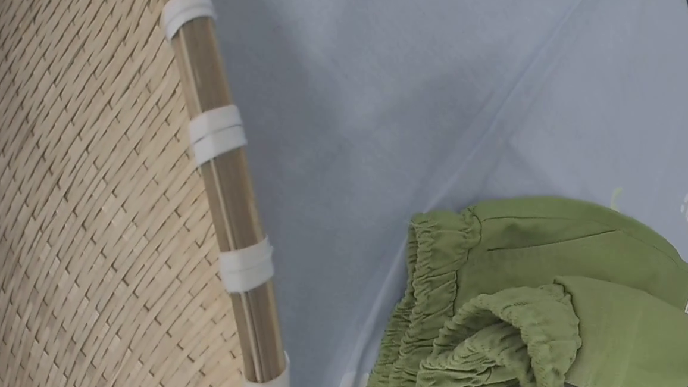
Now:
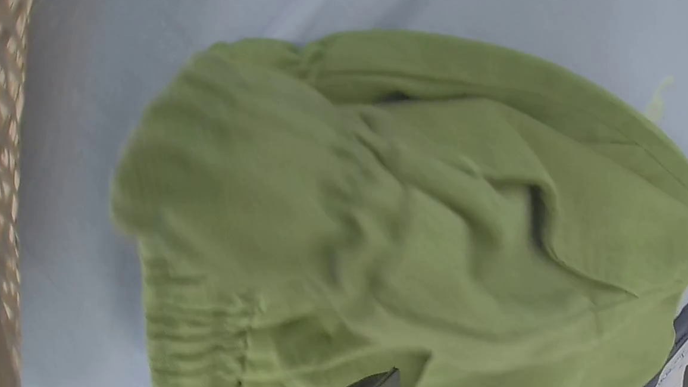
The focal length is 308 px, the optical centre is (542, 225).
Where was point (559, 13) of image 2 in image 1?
[541, 183]
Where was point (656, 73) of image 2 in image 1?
[609, 189]
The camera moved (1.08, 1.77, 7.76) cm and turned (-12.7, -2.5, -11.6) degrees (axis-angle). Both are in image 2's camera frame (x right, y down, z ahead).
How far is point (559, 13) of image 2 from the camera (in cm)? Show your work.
Match in image 1: (541, 183)
Lens distortion: too large to triangulate
Depth by eye ≈ 11.2 cm
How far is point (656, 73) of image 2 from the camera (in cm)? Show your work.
Match in image 1: (609, 189)
Lens distortion: too large to triangulate
Depth by eye ≈ 16.7 cm
